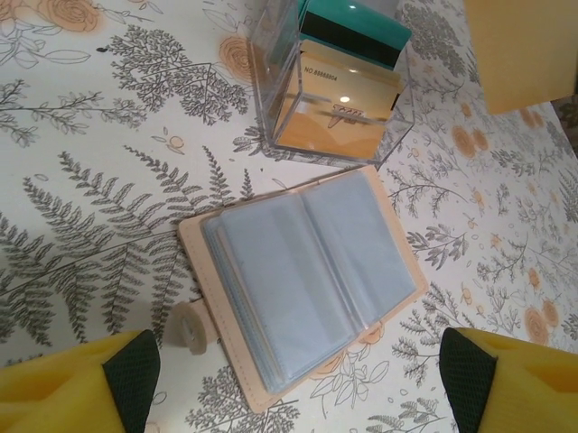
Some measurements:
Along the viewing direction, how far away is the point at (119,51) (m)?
0.198
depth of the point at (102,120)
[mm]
180
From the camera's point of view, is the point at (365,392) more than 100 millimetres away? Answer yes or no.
yes
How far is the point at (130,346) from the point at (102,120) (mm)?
141
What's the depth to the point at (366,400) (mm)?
210
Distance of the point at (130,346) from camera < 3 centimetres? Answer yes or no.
no
